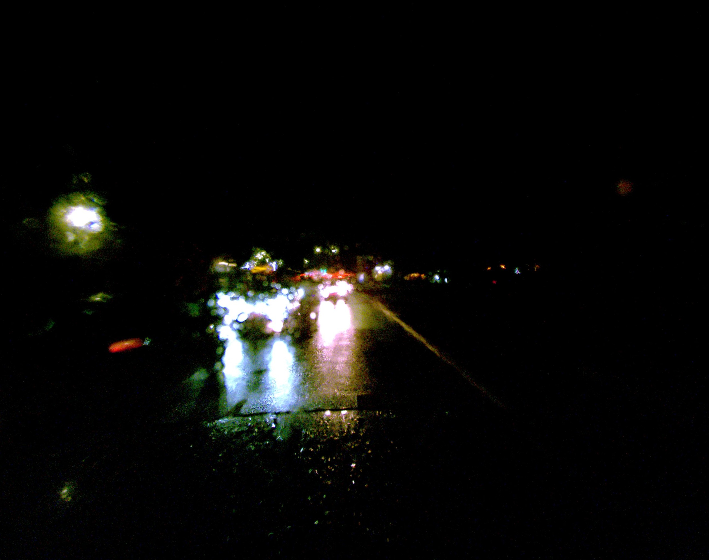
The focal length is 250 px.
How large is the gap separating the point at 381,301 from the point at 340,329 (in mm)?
7958

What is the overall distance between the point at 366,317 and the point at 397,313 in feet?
4.59

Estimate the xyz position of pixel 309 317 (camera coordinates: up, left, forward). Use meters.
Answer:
(-1.61, 2.12, 11.42)

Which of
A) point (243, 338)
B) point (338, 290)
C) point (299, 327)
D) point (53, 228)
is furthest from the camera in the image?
point (338, 290)

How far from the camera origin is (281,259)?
73.9 m

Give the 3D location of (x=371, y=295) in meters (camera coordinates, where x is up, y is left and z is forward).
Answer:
(-1.13, -1.37, 21.79)

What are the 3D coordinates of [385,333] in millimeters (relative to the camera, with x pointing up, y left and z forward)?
(-1580, -914, 7773)

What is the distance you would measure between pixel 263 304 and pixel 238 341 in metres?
1.38

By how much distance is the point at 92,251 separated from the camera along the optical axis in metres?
11.4

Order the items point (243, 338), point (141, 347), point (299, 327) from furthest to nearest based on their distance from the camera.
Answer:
point (299, 327) → point (243, 338) → point (141, 347)

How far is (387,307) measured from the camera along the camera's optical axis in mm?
12904

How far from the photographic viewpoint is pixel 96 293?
11508 mm

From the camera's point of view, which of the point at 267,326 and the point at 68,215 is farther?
the point at 68,215

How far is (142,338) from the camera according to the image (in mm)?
2733

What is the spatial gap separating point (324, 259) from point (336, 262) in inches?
325

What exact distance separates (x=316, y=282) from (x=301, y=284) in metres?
43.6

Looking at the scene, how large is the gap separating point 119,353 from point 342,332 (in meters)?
5.79

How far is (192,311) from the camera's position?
406cm

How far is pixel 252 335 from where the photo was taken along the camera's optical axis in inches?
315

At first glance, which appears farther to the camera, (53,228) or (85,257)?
(85,257)

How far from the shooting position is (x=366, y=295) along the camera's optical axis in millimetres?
21814

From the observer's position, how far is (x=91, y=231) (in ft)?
37.3

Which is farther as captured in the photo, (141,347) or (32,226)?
(32,226)
